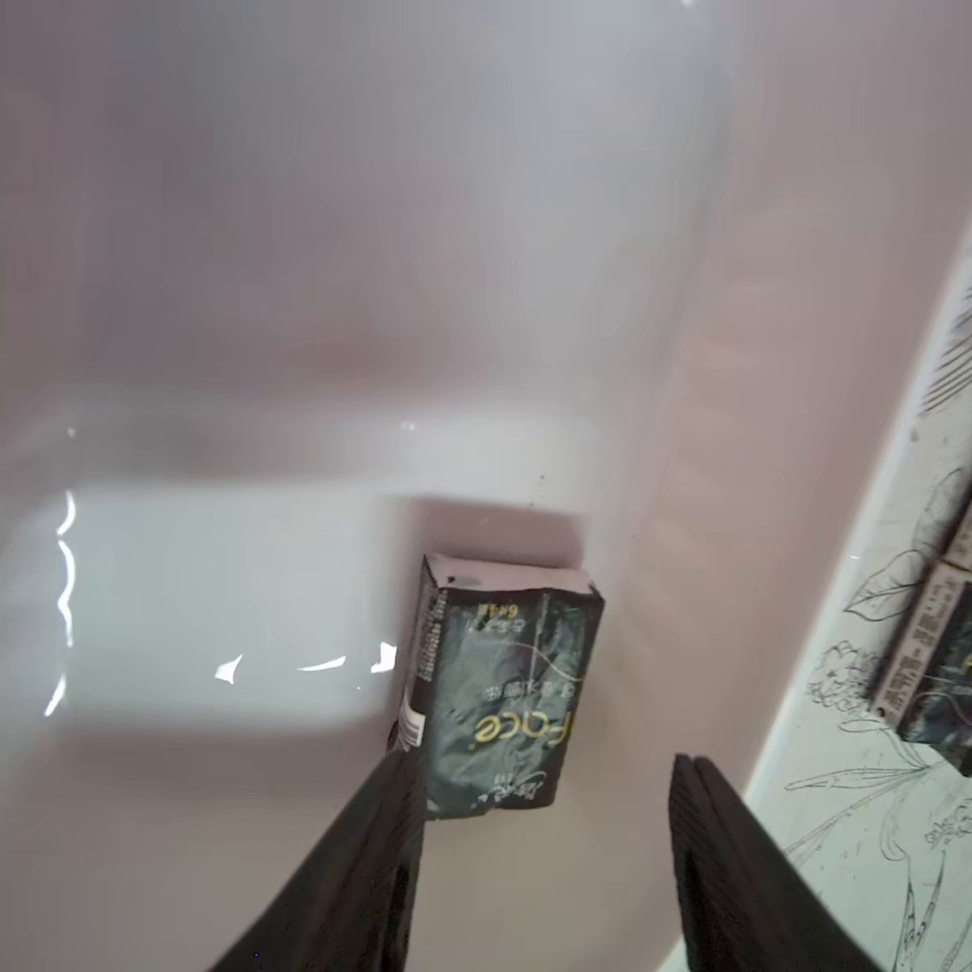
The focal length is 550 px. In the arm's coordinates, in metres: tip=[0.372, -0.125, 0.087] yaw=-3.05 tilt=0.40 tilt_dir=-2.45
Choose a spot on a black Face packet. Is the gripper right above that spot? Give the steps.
Black Face packet: pixel (506, 697)
Going straight down, the gripper lands at: (495, 654)
Error right in the picture ~ 0.003 m
Error up in the picture ~ -0.012 m
Picture right, in the arm's axes = (cos(yaw), sin(yaw)) = (cos(-3.05), sin(-3.05)) = (-0.996, -0.091)
Picture up, in the arm's axes = (-sin(yaw), cos(yaw)) = (0.091, -0.996)
Move = error right * picture right + error up * picture up = 0.003 * (-0.996, -0.091) + (-0.012) * (0.091, -0.996) = (-0.004, 0.012) m
Target = tip + move = (0.372, -0.125) + (-0.004, 0.012) = (0.368, -0.113) m
Distance to move = sqrt((-0.004)**2 + 0.012**2) = 0.013 m
Lined up (within 0.02 m)? 0.013 < 0.02, so yes
